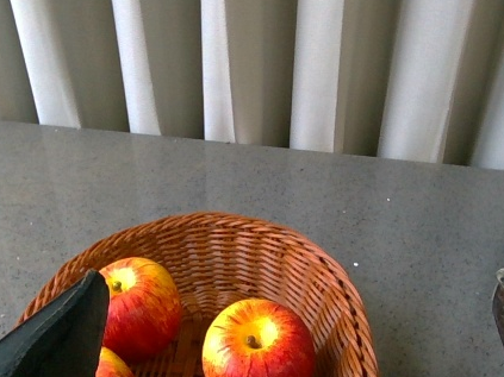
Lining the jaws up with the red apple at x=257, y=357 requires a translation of 0.2 inches left and 6.3 inches down.
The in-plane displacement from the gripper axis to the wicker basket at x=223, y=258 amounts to 1.4 inches left and 7.7 inches down.
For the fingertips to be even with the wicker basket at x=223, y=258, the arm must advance 10.0 inches.
